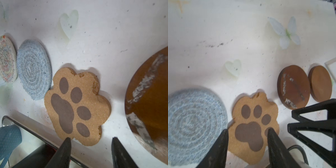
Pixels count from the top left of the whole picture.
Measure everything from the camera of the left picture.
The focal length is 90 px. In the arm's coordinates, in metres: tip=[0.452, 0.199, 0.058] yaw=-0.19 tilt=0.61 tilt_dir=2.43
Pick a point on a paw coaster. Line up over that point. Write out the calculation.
Paw coaster: pixel (75, 104)
Going straight down, the gripper lands at: (104, 124)
Offset right in the image ~ -0.047 m
Offset up in the image ~ 0.018 m
Image right, in the arm's axes = (cos(yaw), sin(yaw)) = (cos(-0.19), sin(-0.19)) = (0.982, -0.189)
Image up, in the arm's axes = (-sin(yaw), cos(yaw)) = (0.189, 0.982)
Move = offset right * image right + offset up * image up = -0.047 * (0.982, -0.189) + 0.018 * (0.189, 0.982) = (-0.043, 0.027) m
New position = tip + move = (0.452, 0.199) + (-0.043, 0.027) = (0.409, 0.226) m
Distance to move = sqrt((-0.043)**2 + 0.027**2) = 0.051 m
Lined up before the move (within 0.02 m)? 0.051 >= 0.02, so no
